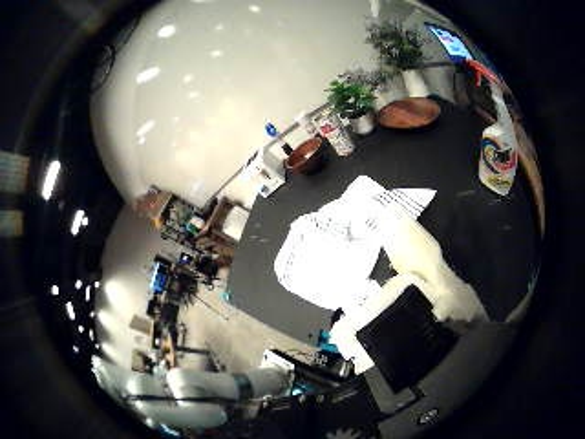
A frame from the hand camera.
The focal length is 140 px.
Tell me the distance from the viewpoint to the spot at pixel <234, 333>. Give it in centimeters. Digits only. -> 141.5
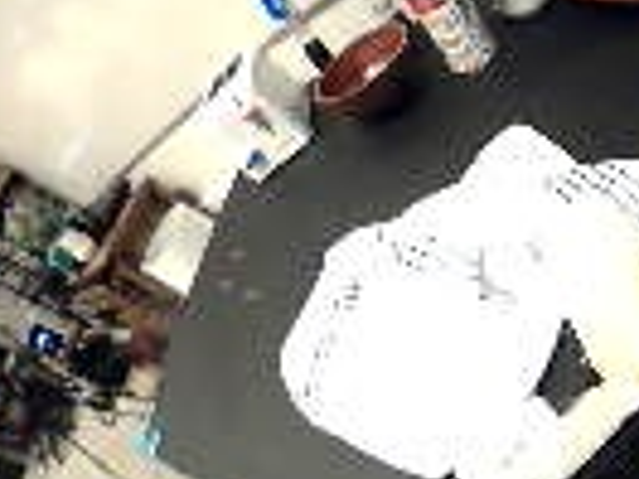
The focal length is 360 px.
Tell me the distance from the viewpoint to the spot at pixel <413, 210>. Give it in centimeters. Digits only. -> 37.2
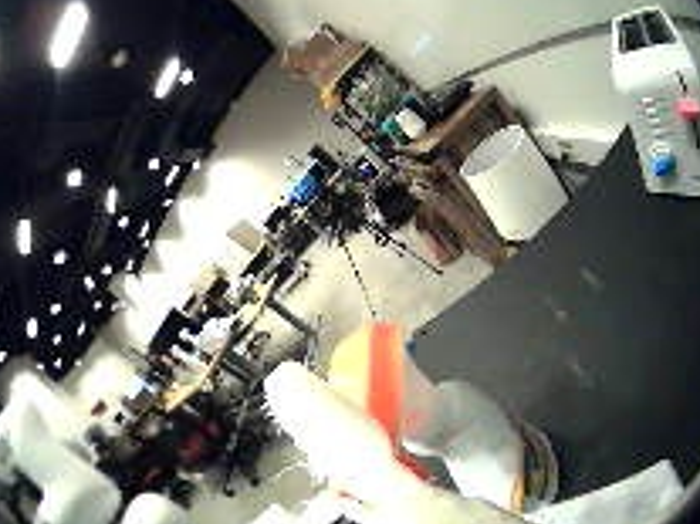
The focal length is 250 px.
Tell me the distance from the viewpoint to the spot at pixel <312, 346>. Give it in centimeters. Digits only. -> 244.0
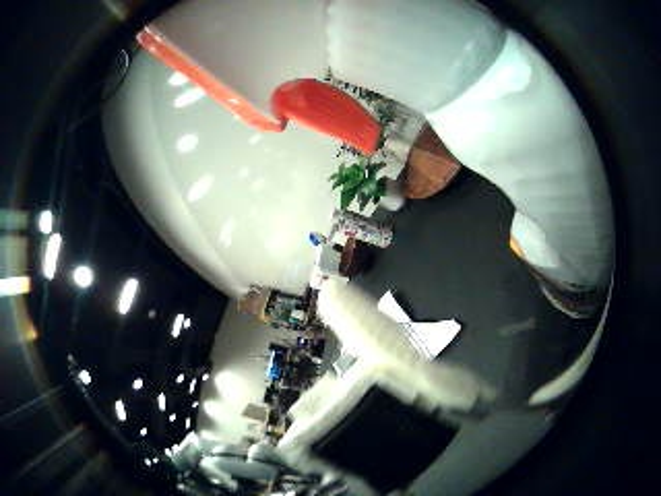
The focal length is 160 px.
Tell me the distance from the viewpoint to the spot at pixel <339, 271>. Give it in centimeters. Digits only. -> 66.6
